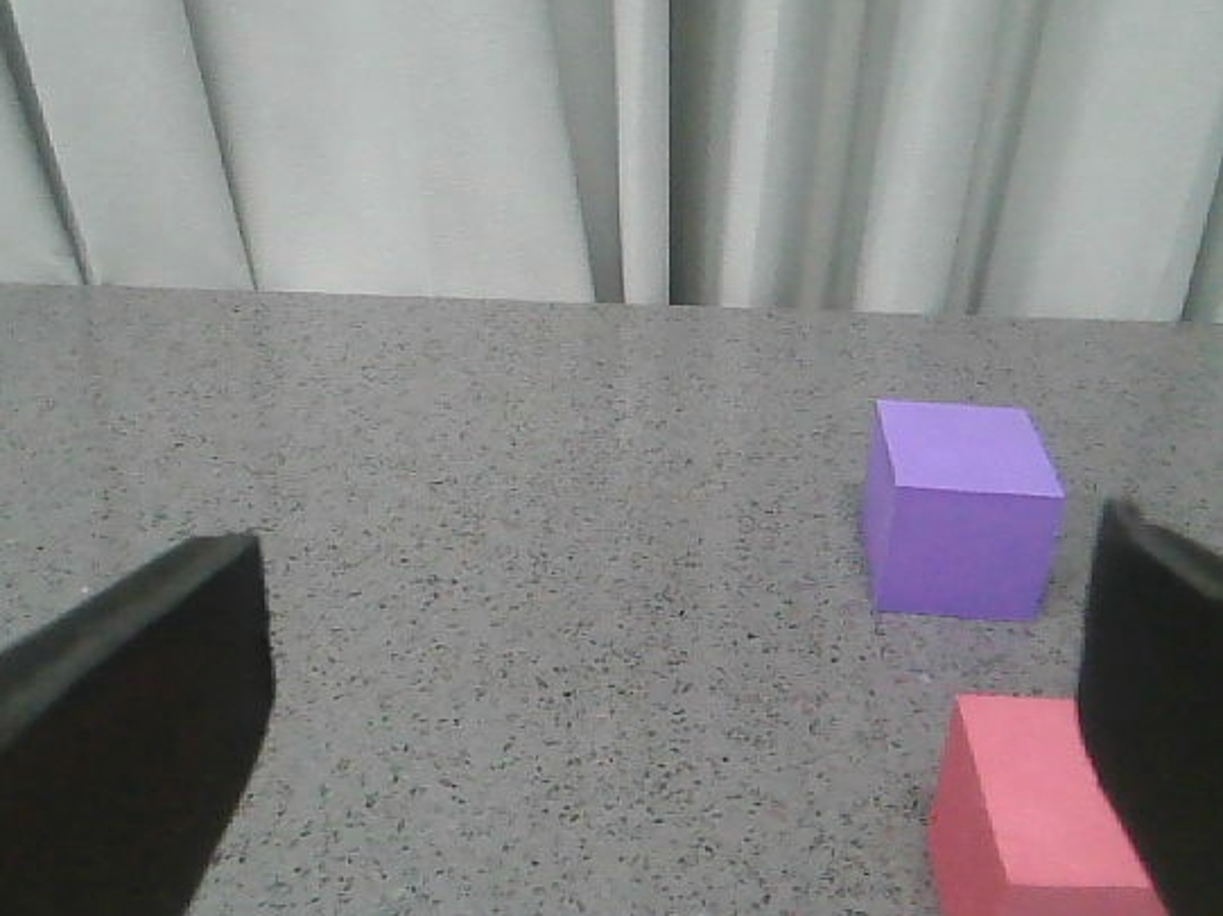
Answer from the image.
1. To slip past the purple cube at [966, 510] without contact, should the gripper travel along the right or left part of the frame? Format: JSON
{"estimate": "left"}
2. With a gradient filter shading the lower part of the frame, which of the purple cube at [966, 510] or the pink-red cube at [1041, 819] receives heavier shading? Format: JSON
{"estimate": "the pink-red cube"}
3. If you stood in front of the camera looking at it, would the purple cube at [966, 510] be on your right? Format: JSON
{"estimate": "no"}
